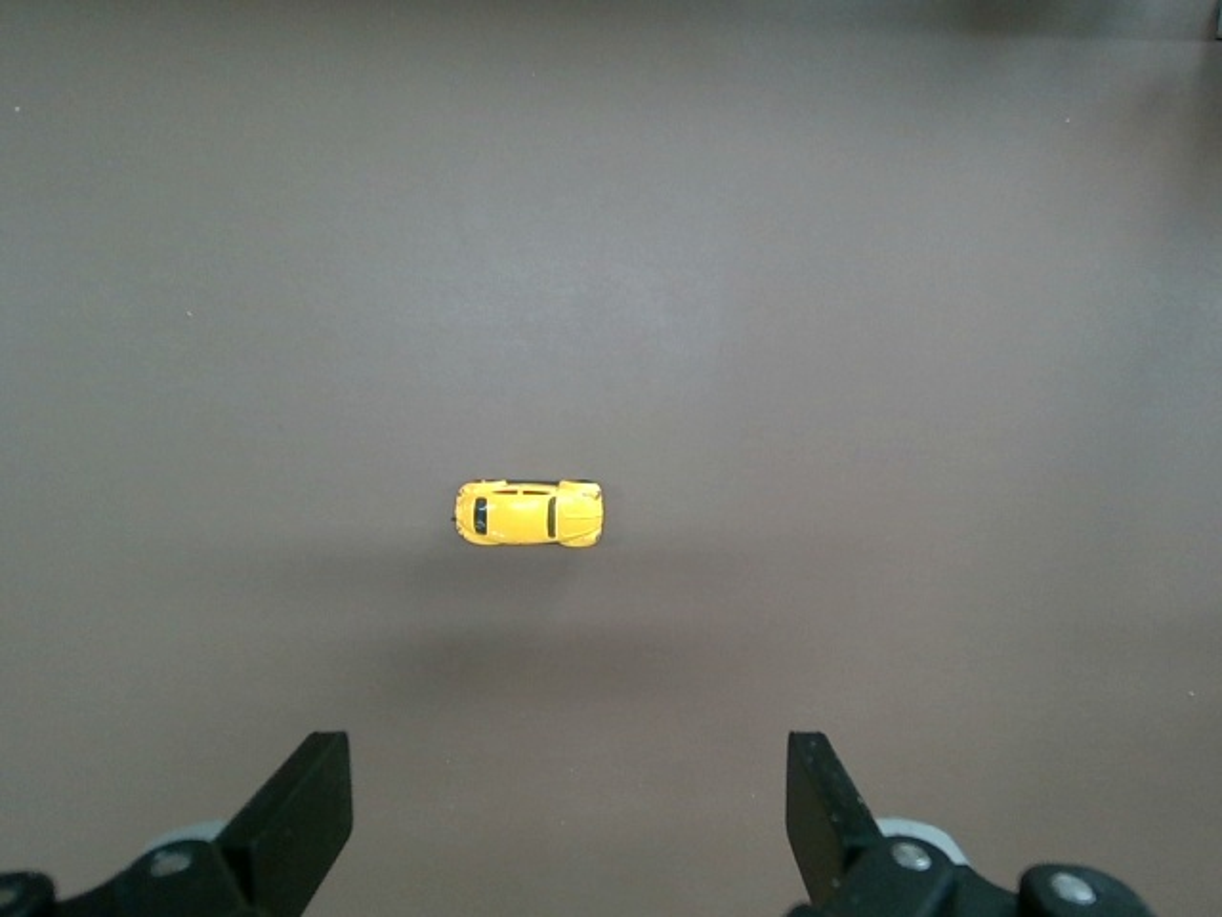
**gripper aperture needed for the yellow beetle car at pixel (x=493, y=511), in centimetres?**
4.4 cm.

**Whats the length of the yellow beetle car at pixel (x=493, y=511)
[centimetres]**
10.6 cm.

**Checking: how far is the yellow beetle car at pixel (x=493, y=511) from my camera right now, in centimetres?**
52.3 cm.

